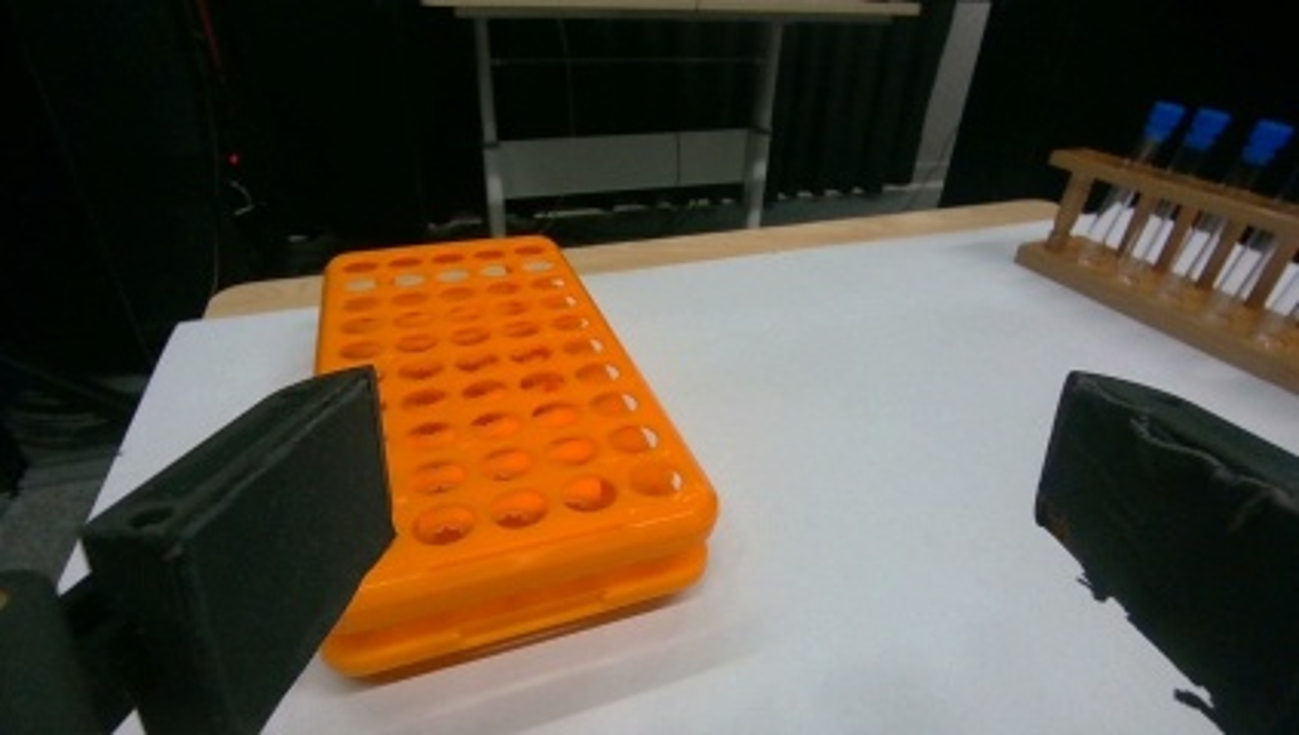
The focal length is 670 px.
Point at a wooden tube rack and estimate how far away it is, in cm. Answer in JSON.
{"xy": [1214, 329], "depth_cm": 40.2}
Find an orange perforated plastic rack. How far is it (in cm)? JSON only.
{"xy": [556, 500], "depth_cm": 21.1}
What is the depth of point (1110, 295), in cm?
45.2
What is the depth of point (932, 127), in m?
2.675
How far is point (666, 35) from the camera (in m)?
1.985
